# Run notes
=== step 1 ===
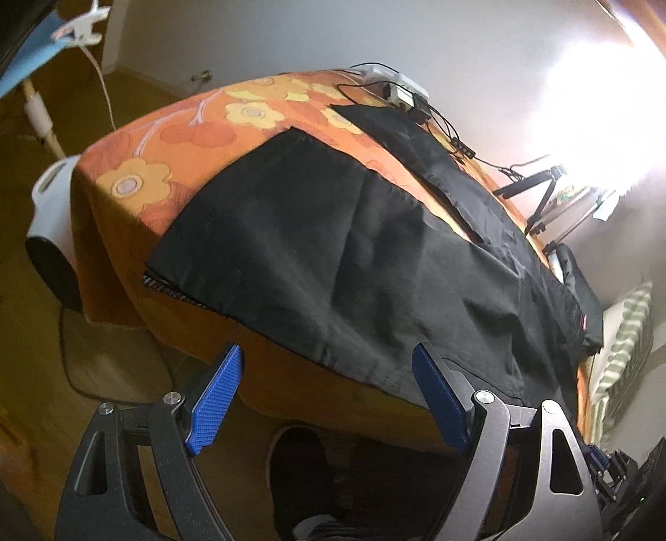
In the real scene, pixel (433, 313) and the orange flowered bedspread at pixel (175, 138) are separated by 23 cm, point to point.
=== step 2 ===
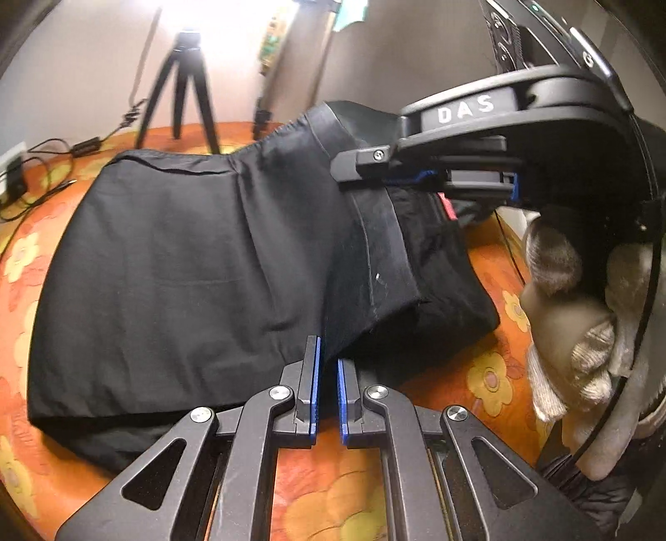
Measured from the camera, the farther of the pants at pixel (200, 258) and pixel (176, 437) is the pants at pixel (200, 258).
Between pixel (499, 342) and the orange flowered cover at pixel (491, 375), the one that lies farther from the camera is pixel (499, 342).
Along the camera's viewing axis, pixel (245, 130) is 36 cm out.
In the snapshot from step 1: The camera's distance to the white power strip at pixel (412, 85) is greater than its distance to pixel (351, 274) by 26 cm.
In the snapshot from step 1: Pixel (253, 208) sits 14 cm from the camera.
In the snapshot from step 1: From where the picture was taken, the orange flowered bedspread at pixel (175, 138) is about 15 cm away.
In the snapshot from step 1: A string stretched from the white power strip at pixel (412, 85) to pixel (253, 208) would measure 49 cm.
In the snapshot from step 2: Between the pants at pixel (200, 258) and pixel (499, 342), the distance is 29 cm.
